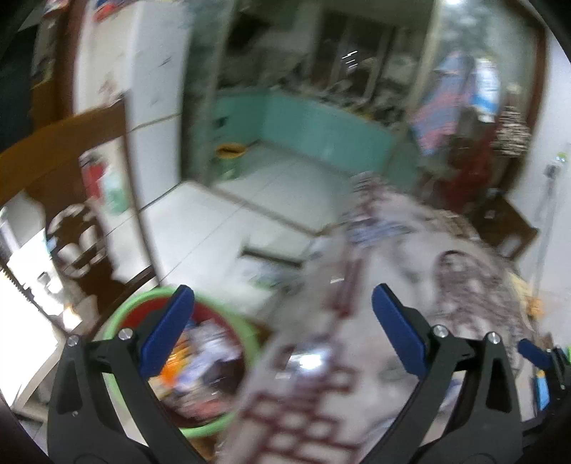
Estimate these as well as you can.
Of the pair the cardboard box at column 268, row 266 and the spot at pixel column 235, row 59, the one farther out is the spot at pixel column 235, row 59.
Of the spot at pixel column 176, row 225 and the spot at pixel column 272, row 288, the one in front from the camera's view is the spot at pixel column 272, row 288.
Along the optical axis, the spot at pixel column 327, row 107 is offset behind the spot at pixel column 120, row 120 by 1.97 meters.
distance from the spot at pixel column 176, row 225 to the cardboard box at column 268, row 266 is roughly 0.74 meters
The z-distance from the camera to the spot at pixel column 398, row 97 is 2.27 meters.
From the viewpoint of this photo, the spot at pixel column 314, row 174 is 2.42 meters away.
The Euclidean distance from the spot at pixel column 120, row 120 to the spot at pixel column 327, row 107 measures 2.43 meters.
